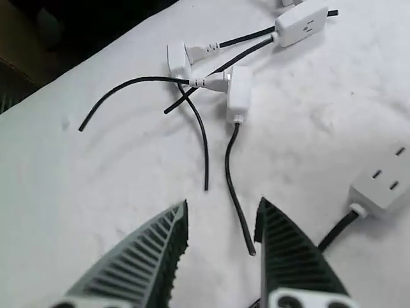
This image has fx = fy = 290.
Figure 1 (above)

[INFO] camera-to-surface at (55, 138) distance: 12.4 inches.
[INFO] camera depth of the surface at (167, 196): 9.3 inches.
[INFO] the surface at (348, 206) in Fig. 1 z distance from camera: 7.4 inches.
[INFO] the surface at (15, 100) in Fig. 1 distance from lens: 27.2 inches.
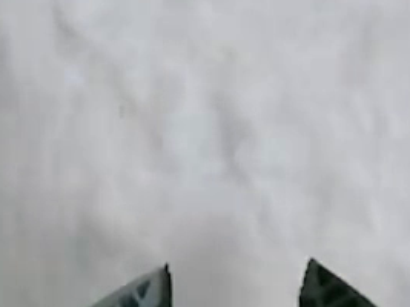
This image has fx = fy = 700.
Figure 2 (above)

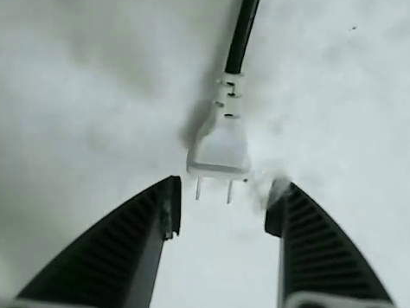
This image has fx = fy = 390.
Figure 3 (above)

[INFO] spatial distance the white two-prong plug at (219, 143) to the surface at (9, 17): 3.3 inches.
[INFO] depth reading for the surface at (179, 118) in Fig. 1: 10.5 inches.
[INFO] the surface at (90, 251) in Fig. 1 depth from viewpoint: 9.5 inches.
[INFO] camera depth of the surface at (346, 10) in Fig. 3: 5.0 inches.
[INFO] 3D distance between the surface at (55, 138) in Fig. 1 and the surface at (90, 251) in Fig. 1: 5.4 inches.
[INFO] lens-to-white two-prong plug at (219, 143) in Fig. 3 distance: 5.8 inches.
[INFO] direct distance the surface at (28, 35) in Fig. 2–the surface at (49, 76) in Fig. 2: 0.4 inches.
